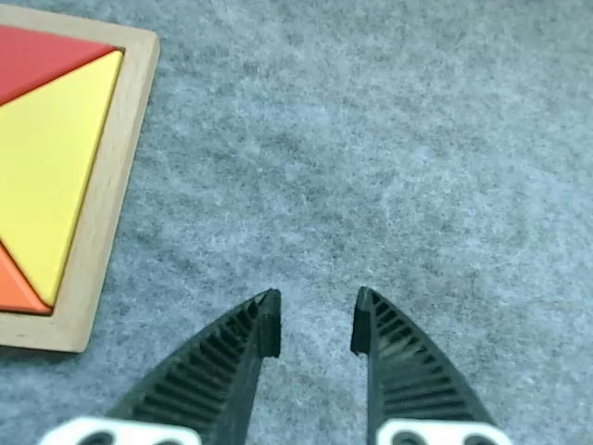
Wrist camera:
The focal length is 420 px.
What's the camera's distance to the spot at 54,83? Its depth is about 5.9 inches.
the spot at 287,213 further than 10 inches from cam no
At what distance from the camera does the spot at 328,260 appear? Around 6.2 inches.
